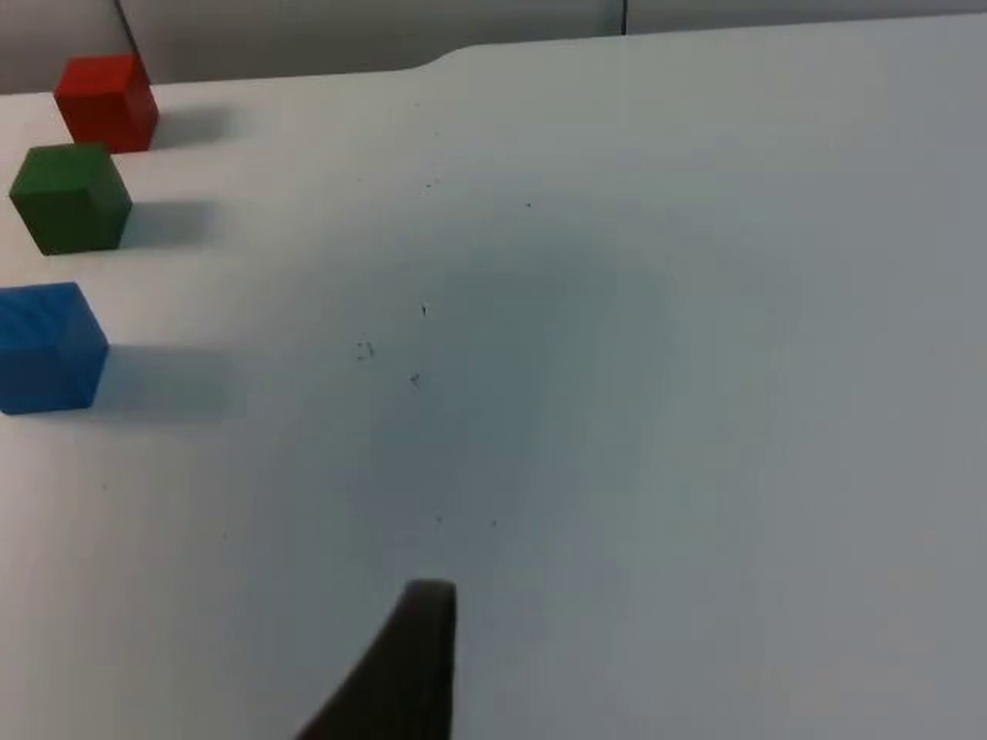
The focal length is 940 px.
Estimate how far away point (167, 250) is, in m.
0.609
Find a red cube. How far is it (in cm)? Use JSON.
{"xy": [107, 100], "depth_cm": 65.4}
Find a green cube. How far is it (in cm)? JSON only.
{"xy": [70, 198], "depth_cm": 58.0}
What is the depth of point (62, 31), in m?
0.784
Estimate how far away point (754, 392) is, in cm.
49.9
